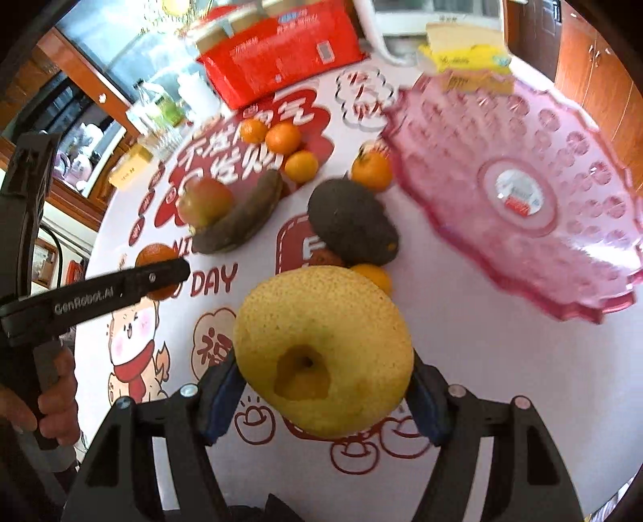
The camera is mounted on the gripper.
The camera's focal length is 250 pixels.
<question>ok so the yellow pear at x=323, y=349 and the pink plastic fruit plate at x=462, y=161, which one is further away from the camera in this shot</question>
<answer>the pink plastic fruit plate</answer>
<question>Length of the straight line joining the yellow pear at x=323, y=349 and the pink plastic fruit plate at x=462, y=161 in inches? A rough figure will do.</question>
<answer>about 9 inches</answer>
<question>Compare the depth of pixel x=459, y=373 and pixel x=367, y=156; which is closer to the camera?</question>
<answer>pixel x=459, y=373</answer>
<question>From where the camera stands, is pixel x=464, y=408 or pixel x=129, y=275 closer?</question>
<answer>pixel x=464, y=408</answer>
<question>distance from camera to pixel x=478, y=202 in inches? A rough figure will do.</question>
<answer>about 7 inches</answer>
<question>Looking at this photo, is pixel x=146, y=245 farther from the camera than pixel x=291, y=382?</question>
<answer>yes</answer>
